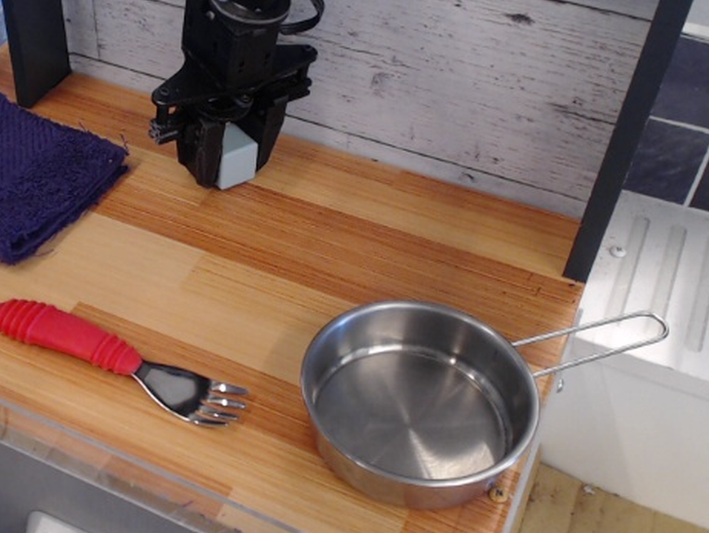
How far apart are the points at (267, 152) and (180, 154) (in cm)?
5.1
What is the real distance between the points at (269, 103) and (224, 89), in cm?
3.8
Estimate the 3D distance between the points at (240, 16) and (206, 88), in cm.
4.6
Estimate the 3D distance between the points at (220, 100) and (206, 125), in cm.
2.5
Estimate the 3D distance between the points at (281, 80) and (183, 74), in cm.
5.8
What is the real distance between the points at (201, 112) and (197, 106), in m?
0.004
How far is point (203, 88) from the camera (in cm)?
47.7
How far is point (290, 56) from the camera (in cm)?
50.5
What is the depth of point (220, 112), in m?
0.50
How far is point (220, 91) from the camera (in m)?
0.48
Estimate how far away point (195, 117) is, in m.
0.48
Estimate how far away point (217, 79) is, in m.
0.48
